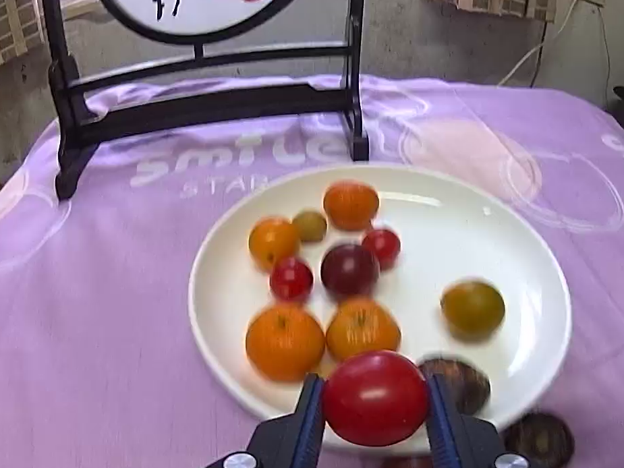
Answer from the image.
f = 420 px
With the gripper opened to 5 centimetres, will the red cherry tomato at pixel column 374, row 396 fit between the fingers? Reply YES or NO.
YES

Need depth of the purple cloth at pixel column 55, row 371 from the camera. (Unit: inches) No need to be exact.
9 inches

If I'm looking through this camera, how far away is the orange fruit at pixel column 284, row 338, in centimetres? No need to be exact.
22 centimetres

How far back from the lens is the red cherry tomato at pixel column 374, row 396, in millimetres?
108 millimetres

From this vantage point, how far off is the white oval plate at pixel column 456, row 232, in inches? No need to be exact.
13 inches

